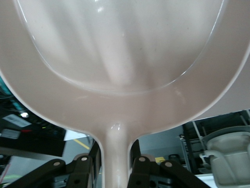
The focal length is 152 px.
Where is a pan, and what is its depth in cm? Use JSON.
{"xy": [125, 58], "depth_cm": 18.0}
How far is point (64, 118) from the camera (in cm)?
15.2
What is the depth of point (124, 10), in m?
0.159
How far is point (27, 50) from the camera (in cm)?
15.7
